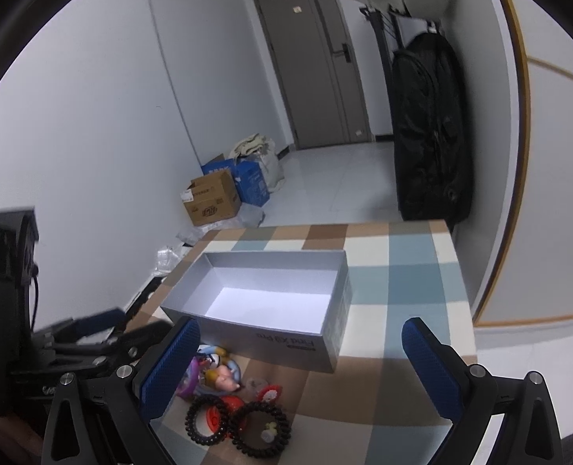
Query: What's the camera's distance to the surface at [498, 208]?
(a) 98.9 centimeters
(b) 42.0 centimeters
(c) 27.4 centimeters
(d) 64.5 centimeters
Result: c
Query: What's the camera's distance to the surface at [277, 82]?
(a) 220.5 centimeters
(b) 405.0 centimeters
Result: a
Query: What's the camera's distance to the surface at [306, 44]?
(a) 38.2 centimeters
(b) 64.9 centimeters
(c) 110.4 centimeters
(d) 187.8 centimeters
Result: d
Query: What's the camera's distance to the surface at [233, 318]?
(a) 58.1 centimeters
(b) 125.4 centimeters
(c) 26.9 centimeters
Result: c
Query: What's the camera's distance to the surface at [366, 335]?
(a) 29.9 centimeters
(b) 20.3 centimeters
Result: b
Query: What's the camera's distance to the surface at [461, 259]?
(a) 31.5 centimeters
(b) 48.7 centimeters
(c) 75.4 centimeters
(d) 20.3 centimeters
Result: b
